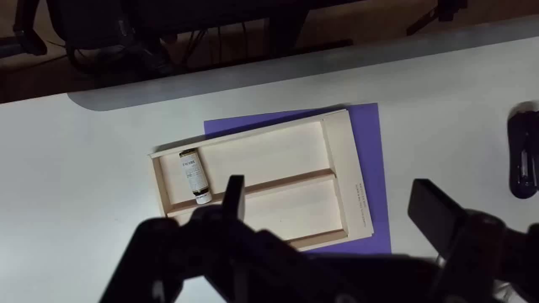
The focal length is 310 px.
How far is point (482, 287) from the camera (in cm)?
7.4
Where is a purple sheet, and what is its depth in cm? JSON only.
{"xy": [375, 244], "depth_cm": 48.2}
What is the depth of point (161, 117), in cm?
45.1
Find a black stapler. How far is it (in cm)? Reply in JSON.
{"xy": [523, 123], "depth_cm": 45.2}
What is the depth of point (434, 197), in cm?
13.8
